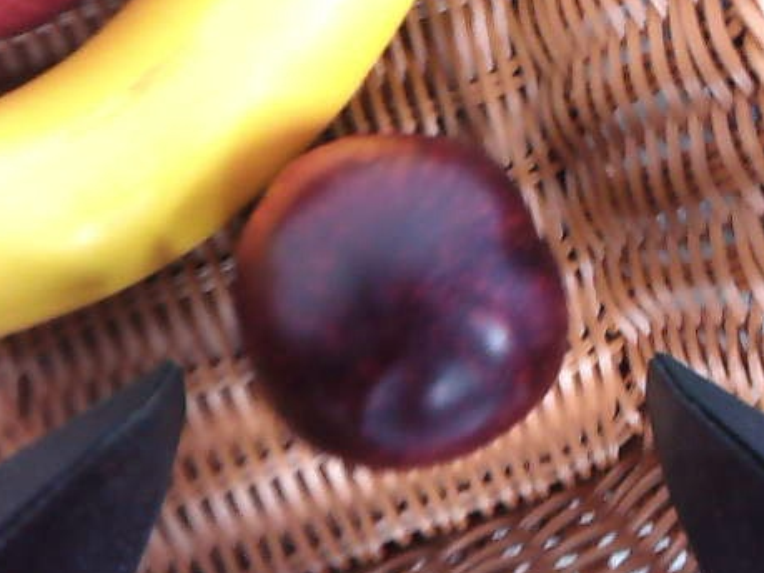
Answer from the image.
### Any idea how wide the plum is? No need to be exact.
Somewhere near 54 mm.

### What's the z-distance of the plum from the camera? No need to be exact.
Around 114 mm.

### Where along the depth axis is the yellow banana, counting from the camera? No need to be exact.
I'd say 131 mm.

